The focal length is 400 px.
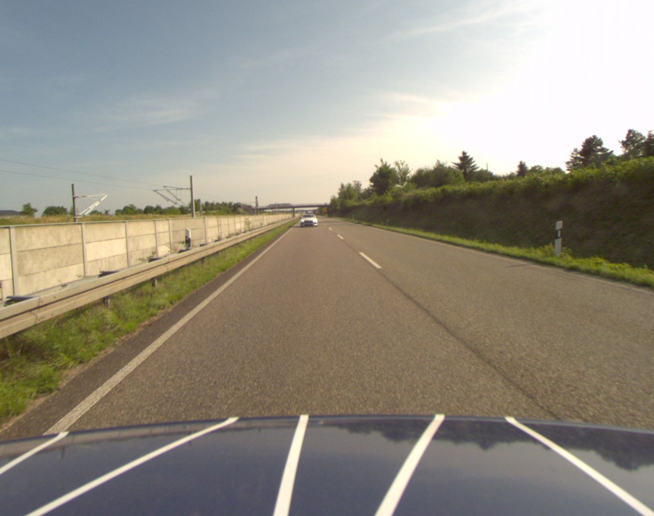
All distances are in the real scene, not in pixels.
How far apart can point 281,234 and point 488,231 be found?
1442 centimetres

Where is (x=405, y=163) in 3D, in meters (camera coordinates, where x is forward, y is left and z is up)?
(49.61, -9.57, 11.88)

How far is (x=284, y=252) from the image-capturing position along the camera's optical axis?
17.1m

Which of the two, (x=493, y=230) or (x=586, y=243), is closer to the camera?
(x=586, y=243)

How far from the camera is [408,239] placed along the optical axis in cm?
2181

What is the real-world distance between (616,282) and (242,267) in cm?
949

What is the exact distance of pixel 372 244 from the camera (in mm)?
19799

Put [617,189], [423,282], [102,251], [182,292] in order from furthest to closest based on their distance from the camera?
[102,251] → [617,189] → [423,282] → [182,292]

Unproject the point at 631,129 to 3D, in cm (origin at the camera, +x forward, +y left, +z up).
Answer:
(7649, -5685, 2439)

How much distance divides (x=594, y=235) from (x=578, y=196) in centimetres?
407

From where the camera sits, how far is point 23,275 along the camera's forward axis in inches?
629

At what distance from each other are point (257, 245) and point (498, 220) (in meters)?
12.7

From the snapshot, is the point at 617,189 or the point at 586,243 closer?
the point at 586,243

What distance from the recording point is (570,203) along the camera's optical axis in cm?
1762

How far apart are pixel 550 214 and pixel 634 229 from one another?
5.21m

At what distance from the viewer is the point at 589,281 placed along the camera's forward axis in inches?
348

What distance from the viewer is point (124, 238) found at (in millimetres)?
24791

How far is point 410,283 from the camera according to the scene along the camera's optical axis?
9482 millimetres

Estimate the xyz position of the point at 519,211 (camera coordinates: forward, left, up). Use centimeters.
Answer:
(2091, -974, 248)

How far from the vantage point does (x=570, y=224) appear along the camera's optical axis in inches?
632

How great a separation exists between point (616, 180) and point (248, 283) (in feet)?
49.3

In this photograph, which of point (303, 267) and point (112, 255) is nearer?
point (303, 267)

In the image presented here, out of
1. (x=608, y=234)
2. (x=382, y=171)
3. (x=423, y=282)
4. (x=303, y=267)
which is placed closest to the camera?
(x=423, y=282)
